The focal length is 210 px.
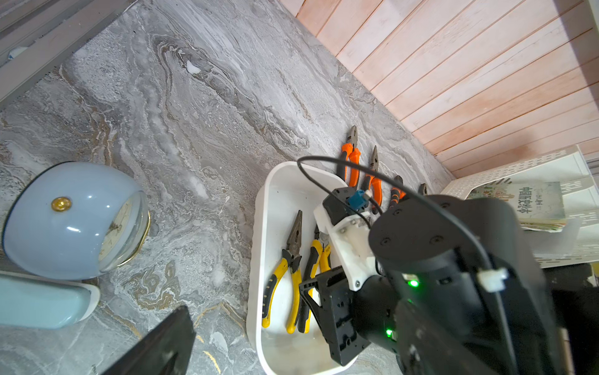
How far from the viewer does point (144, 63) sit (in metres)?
0.29

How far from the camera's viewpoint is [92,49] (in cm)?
25.8

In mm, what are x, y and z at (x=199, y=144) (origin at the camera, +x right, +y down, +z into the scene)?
(-134, -62, 296)

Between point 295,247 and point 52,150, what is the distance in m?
0.29

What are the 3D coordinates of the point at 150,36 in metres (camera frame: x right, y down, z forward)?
(-0.205, -0.208, 0.300)

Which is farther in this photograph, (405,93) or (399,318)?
(405,93)

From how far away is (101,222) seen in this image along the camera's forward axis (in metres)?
0.15

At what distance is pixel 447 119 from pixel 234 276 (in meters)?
0.71

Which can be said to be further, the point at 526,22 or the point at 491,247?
the point at 526,22

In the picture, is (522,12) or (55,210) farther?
(522,12)

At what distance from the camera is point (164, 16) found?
320mm

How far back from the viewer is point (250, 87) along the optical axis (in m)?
0.37

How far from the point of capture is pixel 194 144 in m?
0.29

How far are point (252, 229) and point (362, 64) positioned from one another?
0.51m

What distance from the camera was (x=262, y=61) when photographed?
402 mm

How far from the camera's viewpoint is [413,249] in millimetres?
117

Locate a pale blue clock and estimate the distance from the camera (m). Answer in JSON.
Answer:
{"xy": [74, 221], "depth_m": 0.143}

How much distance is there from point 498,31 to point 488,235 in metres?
0.58
